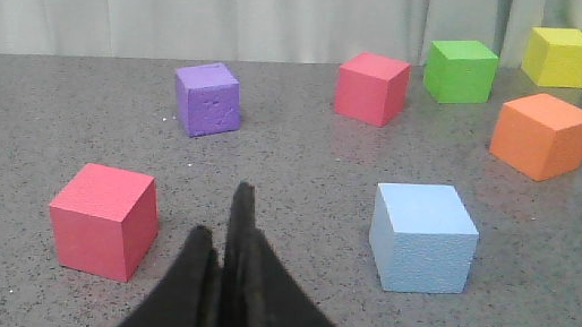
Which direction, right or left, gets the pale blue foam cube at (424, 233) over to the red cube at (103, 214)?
left
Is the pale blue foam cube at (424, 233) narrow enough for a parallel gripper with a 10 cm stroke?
yes
